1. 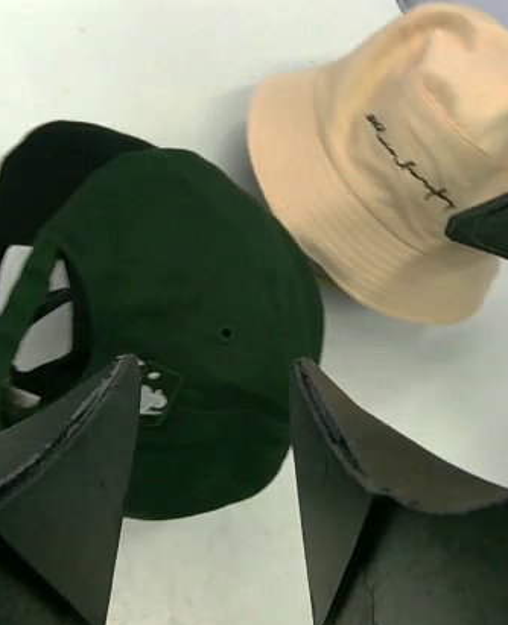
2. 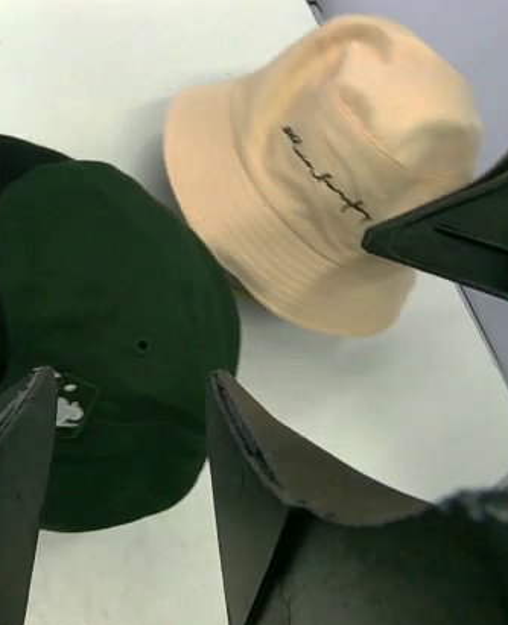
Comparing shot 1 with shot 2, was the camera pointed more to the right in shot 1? no
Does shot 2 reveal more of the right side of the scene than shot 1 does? yes
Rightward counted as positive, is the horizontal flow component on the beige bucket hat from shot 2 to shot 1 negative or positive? positive
